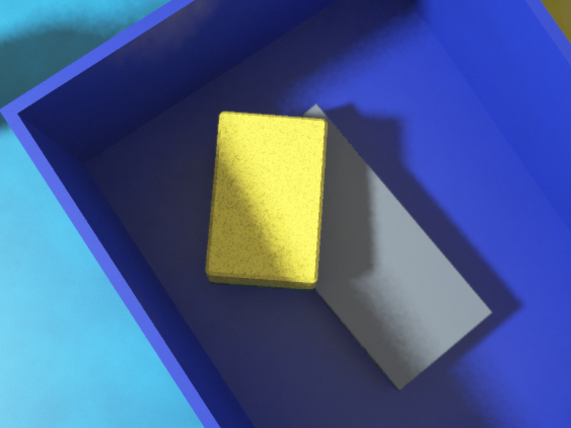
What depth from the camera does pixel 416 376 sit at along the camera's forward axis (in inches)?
24.35

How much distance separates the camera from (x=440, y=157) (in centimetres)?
66.2

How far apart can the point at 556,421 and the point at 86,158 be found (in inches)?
14.01

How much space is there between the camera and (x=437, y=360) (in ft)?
2.128

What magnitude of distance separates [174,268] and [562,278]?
25.9cm

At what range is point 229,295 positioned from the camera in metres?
0.652

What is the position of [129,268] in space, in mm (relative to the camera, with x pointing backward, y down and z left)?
(-535, 30, 85)

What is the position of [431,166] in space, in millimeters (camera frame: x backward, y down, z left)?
(-662, -32, -98)

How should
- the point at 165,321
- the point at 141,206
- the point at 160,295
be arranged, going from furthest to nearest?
the point at 141,206, the point at 160,295, the point at 165,321

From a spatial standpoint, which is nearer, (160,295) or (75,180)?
(75,180)

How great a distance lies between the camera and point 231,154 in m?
0.594

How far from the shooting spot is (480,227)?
658mm

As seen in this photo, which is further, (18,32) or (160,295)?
(18,32)

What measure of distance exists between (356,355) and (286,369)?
4.7cm

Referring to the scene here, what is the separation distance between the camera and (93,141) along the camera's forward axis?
62.6 cm

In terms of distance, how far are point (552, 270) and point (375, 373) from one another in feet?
0.449

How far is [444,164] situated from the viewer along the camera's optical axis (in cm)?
66.2
